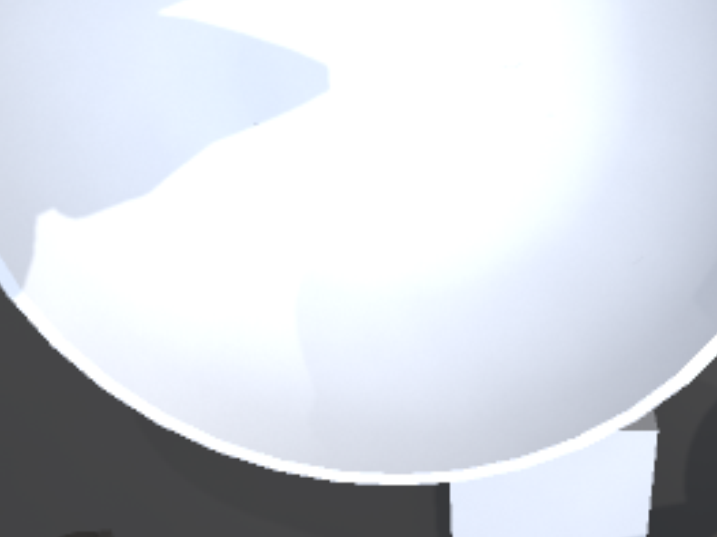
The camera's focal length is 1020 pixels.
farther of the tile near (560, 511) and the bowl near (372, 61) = tile
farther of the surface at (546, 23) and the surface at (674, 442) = surface at (674, 442)
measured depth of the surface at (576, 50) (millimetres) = 186
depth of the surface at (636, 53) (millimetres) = 180
